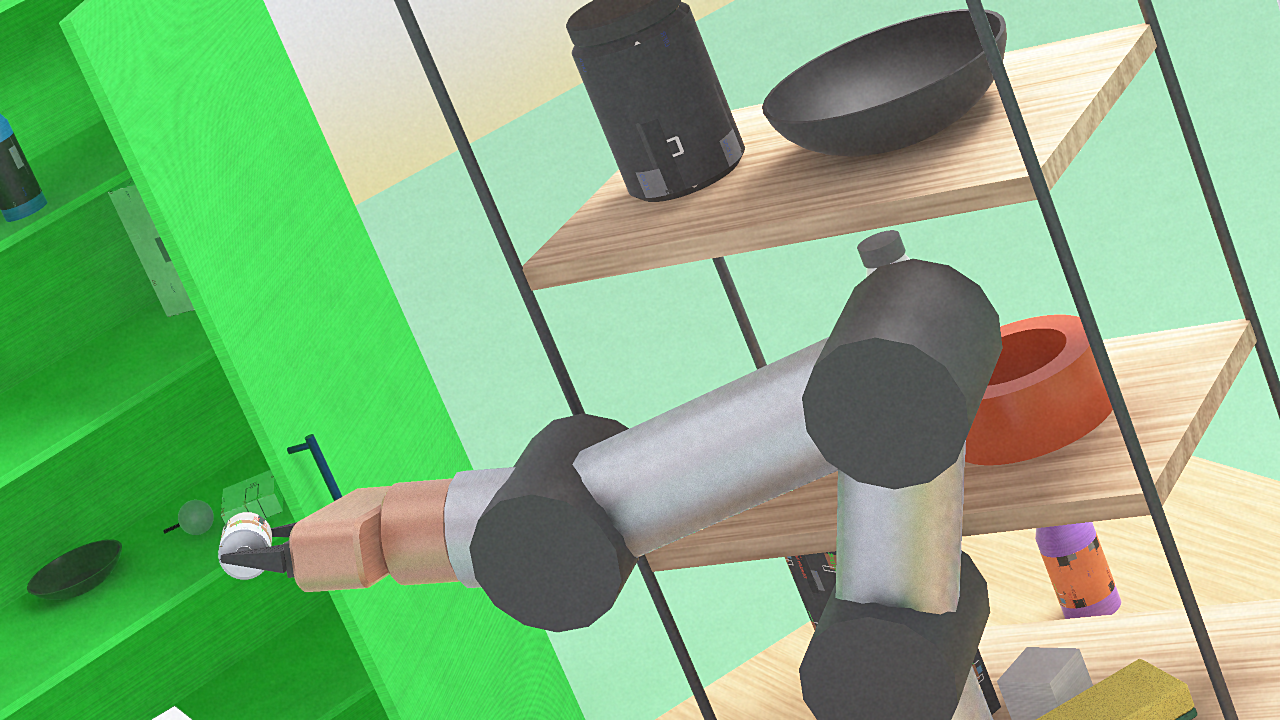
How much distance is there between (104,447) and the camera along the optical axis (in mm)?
3756

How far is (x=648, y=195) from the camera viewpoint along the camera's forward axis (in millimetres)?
1964

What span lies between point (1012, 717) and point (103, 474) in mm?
1935

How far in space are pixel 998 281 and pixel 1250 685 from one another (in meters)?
2.77

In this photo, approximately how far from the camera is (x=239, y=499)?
11.961ft

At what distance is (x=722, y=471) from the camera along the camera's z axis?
1794 mm

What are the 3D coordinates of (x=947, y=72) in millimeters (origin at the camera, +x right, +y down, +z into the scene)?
(198, -185, 1945)

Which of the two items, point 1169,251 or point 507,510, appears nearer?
point 507,510

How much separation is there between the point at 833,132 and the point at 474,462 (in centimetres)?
310.2

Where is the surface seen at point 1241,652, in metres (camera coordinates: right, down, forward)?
(0.408, 0.198, 2.048)

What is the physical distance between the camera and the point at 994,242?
193.44 inches

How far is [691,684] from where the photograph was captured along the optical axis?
2.06 metres

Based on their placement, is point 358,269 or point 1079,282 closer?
point 1079,282

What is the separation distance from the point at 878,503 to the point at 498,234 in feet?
1.08

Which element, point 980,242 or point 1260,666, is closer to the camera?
point 1260,666

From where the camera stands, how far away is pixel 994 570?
233.1 cm

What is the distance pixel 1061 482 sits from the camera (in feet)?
6.17
